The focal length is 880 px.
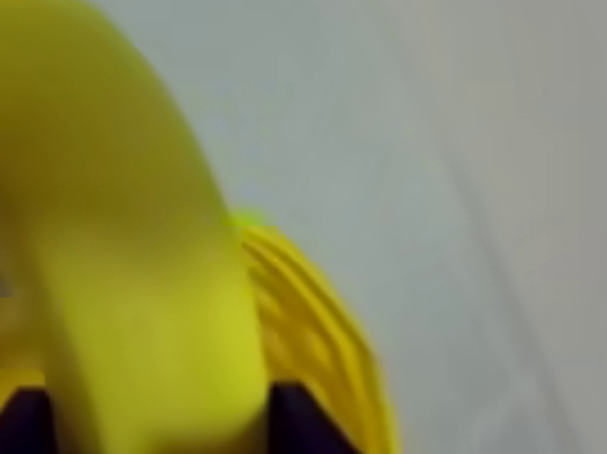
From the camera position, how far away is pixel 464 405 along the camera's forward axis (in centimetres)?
48.4

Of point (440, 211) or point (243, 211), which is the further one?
point (440, 211)

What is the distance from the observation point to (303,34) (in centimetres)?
42.8

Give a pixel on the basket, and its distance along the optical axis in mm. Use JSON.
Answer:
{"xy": [325, 345], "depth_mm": 308}

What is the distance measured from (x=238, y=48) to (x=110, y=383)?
0.31 m

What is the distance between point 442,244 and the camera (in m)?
0.48

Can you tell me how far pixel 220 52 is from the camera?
398mm

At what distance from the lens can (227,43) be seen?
40.0 cm

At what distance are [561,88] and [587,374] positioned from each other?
0.19m

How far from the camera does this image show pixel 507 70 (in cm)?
43.9

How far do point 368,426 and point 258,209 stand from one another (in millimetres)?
131

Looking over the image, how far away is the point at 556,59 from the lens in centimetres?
41.9

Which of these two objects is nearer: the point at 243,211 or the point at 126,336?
the point at 126,336

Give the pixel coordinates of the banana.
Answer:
(90,244)

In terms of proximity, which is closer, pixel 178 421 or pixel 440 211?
pixel 178 421

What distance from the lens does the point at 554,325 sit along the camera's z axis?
20.14 inches

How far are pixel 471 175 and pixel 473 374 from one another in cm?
11.3

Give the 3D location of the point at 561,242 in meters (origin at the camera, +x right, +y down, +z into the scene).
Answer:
(0.146, 0.009, 0.478)

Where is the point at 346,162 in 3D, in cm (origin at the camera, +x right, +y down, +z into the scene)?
(2.1, -3.3, 44.0)
